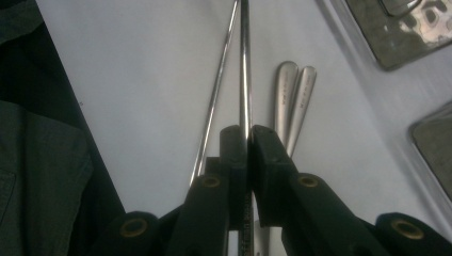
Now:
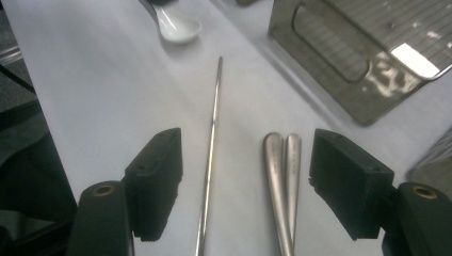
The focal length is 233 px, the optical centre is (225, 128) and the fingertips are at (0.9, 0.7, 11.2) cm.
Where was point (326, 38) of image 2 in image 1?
out of view
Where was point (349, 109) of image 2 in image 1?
[375, 49]
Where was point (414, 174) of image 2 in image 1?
[418, 127]
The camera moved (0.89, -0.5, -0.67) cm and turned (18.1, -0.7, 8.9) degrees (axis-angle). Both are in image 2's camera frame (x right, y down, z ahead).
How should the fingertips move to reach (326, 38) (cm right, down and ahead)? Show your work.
Match in image 1: out of view, so can't triangulate
Estimated depth ≈ 20.0 cm
Right of the camera = (x − centre x) × depth ÷ focal length = (326 − 225) × 20.0 ÷ 233 = 8.7 cm
Down from the camera = (y − centre y) × depth ÷ focal length = (38 − 128) × 20.0 ÷ 233 = -7.7 cm
From the fingertips = (right, down, depth) − fingertips = (8.7, -7.7, 20.0) − (0.9, 0.7, 11.2) = (7.8, -8.4, 8.8) cm
Between the fingers? no
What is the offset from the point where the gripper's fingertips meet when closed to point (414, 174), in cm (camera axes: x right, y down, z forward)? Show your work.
Match in image 1: (418, 127)
Lens distortion: small
Corrected for the turn = (418, 127) rotated by (-18.1, 0.7, -8.9) degrees = (432, 171)
Parallax in x = 432 − 414 = 18 px
Pixels from centre = 432 − 225 = 207 px
Depth = (focal length × move right − pixels from centre × move ahead) ÷ parallax = (233 × 0.89 − 207 × (-0.67)) ÷ 18 = (207.37 − (-138.69)) ÷ 18 = 346.06 ÷ 18 = 19.2 cm
Right of the camera ≈ 15.7 cm
Down from the camera ≈ 3.9 cm
From the fingertips = (right, down, depth) − fingertips = (15.7, 3.9, 19.2) − (0.9, 0.7, 11.2) = (14.8, 3.2, 8.0) cm
Between the fingers? no
